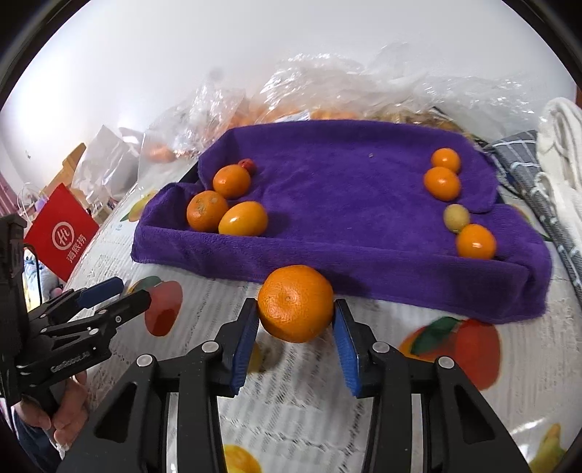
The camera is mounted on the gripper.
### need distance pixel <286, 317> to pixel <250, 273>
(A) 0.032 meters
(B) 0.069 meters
(B)

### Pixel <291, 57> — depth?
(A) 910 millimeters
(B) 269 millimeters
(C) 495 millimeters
(B)

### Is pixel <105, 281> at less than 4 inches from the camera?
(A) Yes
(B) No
(B)

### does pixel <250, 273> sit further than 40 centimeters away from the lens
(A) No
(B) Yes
(A)

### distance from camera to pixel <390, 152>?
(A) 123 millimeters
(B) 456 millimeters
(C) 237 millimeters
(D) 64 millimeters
(C)

